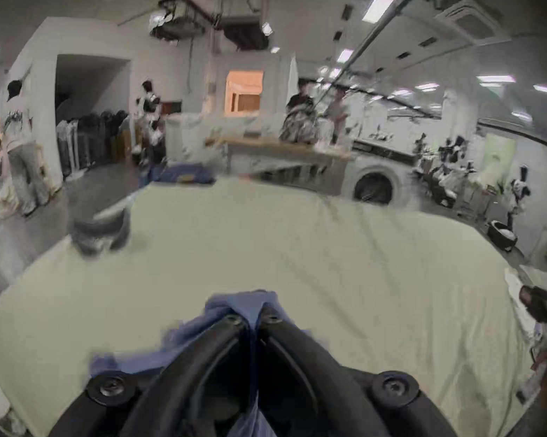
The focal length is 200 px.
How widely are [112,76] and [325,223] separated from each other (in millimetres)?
5517

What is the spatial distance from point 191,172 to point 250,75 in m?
5.97

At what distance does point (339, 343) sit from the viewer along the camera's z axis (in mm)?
302

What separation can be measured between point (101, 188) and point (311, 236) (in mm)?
2972

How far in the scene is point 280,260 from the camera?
474mm

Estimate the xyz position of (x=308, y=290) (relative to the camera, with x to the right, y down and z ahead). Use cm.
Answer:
(7.6, 15.2, 40.3)

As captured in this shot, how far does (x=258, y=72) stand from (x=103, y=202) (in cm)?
560.7

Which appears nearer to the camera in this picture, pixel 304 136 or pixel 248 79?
pixel 304 136

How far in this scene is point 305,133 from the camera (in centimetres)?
127.2

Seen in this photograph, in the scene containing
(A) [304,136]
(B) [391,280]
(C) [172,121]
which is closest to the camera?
(B) [391,280]

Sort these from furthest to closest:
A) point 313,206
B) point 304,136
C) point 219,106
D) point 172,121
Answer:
point 219,106
point 172,121
point 304,136
point 313,206

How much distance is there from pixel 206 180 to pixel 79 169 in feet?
12.16

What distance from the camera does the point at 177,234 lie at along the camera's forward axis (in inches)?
19.14

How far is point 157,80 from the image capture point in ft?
12.07

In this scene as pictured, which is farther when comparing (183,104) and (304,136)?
(183,104)

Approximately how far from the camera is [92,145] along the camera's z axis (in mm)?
2783

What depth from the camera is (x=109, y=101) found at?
3.07m

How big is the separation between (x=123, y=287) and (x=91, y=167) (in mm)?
4257

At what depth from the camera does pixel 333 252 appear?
0.54 m

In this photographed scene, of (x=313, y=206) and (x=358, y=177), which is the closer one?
(x=313, y=206)

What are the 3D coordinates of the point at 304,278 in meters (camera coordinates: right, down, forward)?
(0.071, 0.134, 0.434)

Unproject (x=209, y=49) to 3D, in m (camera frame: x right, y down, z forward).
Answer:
(-1.685, -4.965, 4.224)

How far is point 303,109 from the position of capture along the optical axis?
4.148ft
